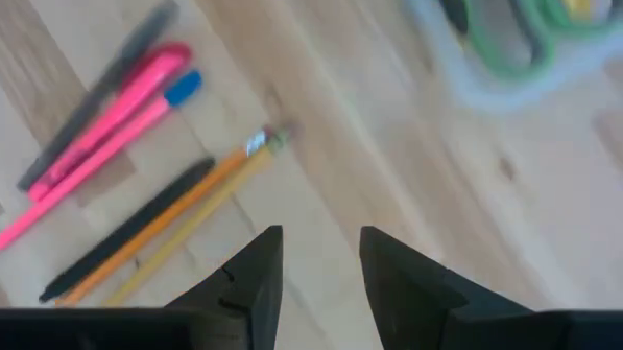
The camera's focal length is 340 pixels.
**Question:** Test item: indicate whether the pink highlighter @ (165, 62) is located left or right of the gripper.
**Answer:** Hmm, left.

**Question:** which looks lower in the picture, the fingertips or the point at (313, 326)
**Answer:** The point at (313, 326) is lower in the picture.

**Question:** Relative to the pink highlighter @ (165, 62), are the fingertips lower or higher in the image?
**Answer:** The fingertips are lower in the image.

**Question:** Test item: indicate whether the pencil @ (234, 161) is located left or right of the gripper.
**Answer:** Hmm, left.

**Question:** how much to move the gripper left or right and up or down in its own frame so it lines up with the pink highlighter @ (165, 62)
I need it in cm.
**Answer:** It's 8.3 centimetres left and 5.1 centimetres up in the gripper's frame.

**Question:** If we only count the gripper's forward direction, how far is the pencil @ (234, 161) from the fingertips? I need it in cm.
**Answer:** That'd be 10.0 centimetres.

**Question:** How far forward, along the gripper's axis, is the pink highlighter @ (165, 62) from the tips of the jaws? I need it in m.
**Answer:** About 0.112 metres along the axis.

